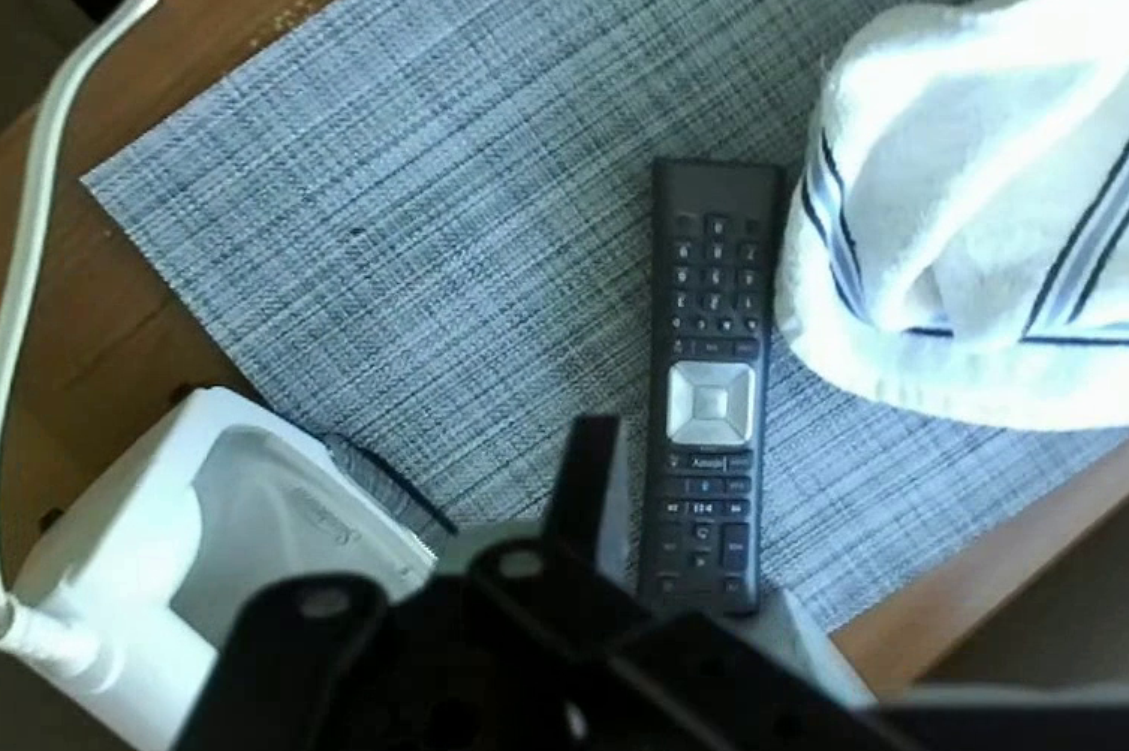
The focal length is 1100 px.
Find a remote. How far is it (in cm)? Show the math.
Position in the image: (707, 383)
Endpoints: (652, 385), (766, 389)
Size in the image = sqrt((766 - 652)^2 + (389 - 385)^2) = 114 px
Physical size ≈ 4.5 cm
Depth = focal length * physical size / size in the image = 1100 * 4.5 / 114 = 43.4 cm
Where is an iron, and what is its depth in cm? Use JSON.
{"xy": [151, 584], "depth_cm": 35.3}
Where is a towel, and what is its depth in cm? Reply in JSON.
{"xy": [1041, 216], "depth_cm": 41.0}
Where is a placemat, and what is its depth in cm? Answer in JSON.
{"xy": [473, 141], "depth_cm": 43.2}
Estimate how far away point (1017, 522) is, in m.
0.486
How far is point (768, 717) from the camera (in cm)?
8.5
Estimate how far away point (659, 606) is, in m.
0.448
